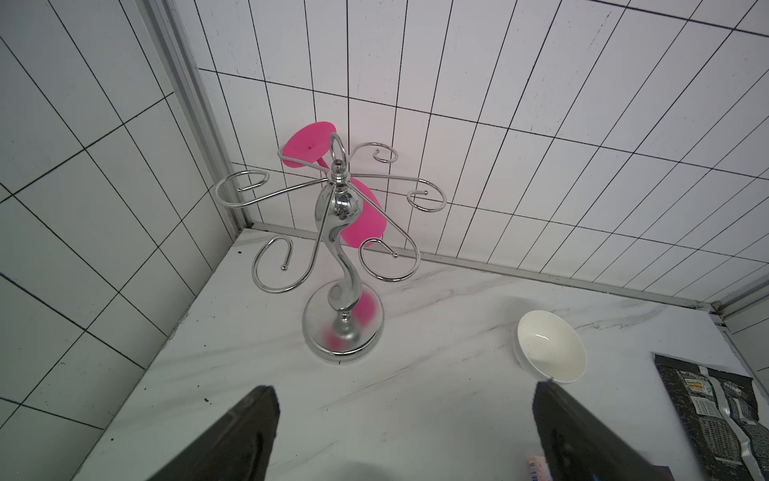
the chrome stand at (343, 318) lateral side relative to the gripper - left
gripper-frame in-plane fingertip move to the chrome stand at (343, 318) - left by 0.092 m, down by 0.239 m
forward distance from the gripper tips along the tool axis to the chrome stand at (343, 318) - 0.304 m
